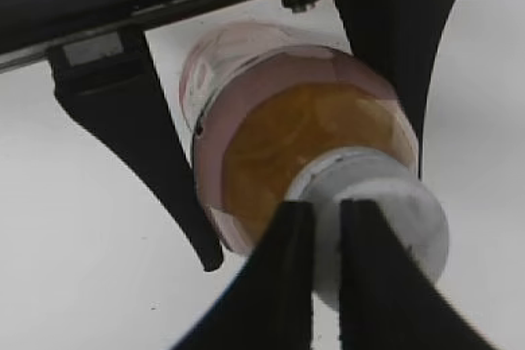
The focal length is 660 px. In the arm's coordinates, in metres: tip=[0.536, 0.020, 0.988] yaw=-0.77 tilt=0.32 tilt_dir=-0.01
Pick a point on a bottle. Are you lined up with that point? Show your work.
Bottle: pixel (294, 132)
Spot straight below the gripper: (221, 81)
Error right in the image ≈ 0.000 m
Error up in the image ≈ 0.016 m (as if seen from straight overhead; perspective puts the point's pixel below the landing spot)
Image right, in the arm's axes = (cos(yaw), sin(yaw)) = (cos(-0.77), sin(-0.77)) = (0.718, -0.696)
Image up, in the arm's axes = (-sin(yaw), cos(yaw)) = (0.696, 0.718)
Move = error right × image right + error up × image up = 0.000 × (0.718, -0.696) + 0.016 × (0.696, 0.718) = (0.011, 0.011) m
Target = tip + move = (0.536, 0.020) + (0.011, 0.011) = (0.547, 0.031) m
Length of the move = √(0.011² + 0.011²) = 0.016 m
Lined up (within 0.02 m)? 0.016 < 0.02, so yes
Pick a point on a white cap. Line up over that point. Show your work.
White cap: pixel (412, 214)
Spot straight below the gripper: (221, 81)
Error right in the image ≈ 0.014 m
Error up in the image ≈ 0.009 m (as if seen from straight overhead; perspective puts the point's pixel below the landing spot)
Image right, in the arm's axes = (cos(yaw), sin(yaw)) = (cos(-0.77), sin(-0.77)) = (0.718, -0.696)
Image up, in the arm's axes = (-sin(yaw), cos(yaw)) = (0.696, 0.718)
Move = error right × image right + error up × image up = 0.014 × (0.718, -0.696) + 0.009 × (0.696, 0.718) = (0.016, -0.003) m
Target = tip + move = (0.536, 0.020) + (0.016, -0.003) = (0.552, 0.017) m
Length of the move = √(0.016² + (-0.003)²) = 0.016 m
Lined up to begin with (within 0.02 m)? 0.016 < 0.02, so yes
